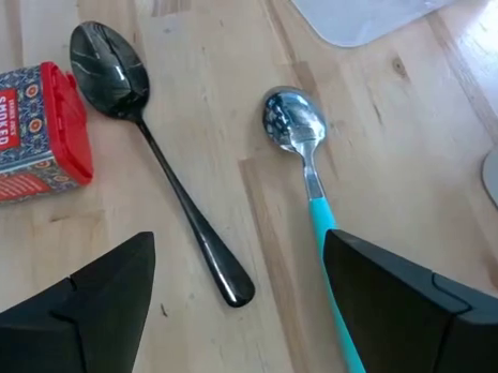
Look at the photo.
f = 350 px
Would the black spoon at [110, 73] be left of centre in a horizontally flipped copy of this image?
no
If a crop box centered on the black spoon at [110, 73] were slid until it was centered on the teal-handled spoon at [293, 117], would it slide right or left?
right
